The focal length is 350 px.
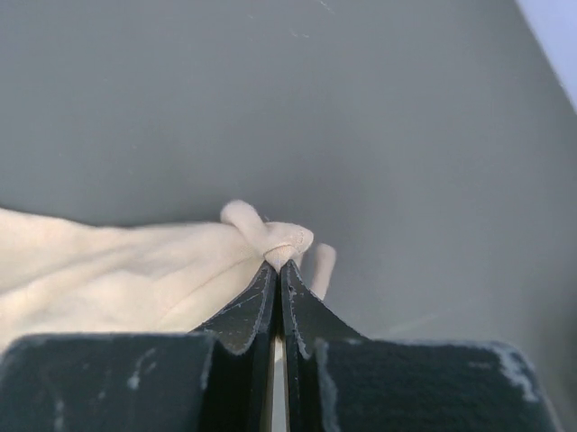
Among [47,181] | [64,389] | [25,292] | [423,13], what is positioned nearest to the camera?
[64,389]

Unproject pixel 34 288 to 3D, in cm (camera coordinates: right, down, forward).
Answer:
(-23.9, 6.5, 32.8)

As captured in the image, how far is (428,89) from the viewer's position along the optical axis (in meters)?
0.384

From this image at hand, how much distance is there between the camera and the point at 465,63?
1.279ft

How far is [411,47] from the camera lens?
394 mm

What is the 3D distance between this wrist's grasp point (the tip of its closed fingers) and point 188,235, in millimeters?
219

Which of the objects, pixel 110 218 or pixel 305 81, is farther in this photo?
pixel 305 81

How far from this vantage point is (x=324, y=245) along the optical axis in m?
0.354

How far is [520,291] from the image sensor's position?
0.343 m

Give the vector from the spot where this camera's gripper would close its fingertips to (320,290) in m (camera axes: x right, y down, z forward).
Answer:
(0.035, 0.049, 0.196)

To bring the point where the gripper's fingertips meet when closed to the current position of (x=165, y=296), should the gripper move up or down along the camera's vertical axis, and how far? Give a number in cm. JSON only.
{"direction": "down", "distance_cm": 5.2}

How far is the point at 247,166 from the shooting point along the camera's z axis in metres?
0.369

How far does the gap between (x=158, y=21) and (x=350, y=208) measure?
30.6cm

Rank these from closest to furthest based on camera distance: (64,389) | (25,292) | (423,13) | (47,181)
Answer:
(64,389)
(25,292)
(47,181)
(423,13)

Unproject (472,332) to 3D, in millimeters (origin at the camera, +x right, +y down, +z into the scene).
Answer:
(177, 109, 337)

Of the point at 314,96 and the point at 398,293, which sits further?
the point at 314,96

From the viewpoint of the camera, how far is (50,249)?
1.159ft

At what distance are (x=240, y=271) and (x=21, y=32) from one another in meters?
0.374

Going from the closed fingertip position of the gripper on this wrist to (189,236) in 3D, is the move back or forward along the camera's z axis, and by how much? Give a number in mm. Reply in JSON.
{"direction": "forward", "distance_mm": 197}

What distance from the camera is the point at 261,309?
0.304 feet

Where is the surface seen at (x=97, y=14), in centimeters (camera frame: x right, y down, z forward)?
(-22.0, -23.6, 40.3)

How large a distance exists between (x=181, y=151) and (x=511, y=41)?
1.273 ft

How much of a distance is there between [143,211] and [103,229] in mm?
44

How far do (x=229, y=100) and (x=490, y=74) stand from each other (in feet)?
0.952

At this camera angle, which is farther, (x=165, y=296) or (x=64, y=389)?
(x=165, y=296)

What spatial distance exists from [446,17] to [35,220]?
0.500 meters

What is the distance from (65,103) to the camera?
38.3cm
